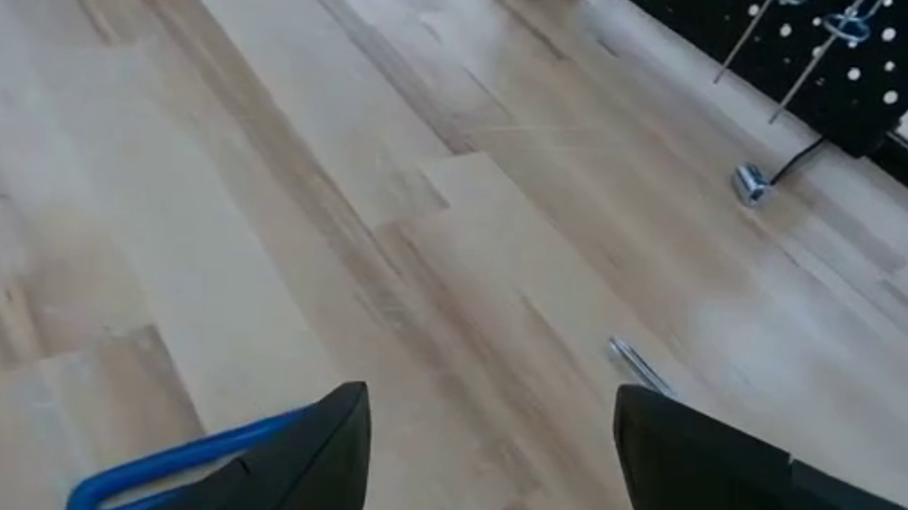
viewer distance to the peg board near x=872, y=78	14.0 in
the peg board near x=872, y=78 left/right of gripper	Right
wrist image vertical delta from the gripper axis to the peg board near x=872, y=78	Up by 2.5 in
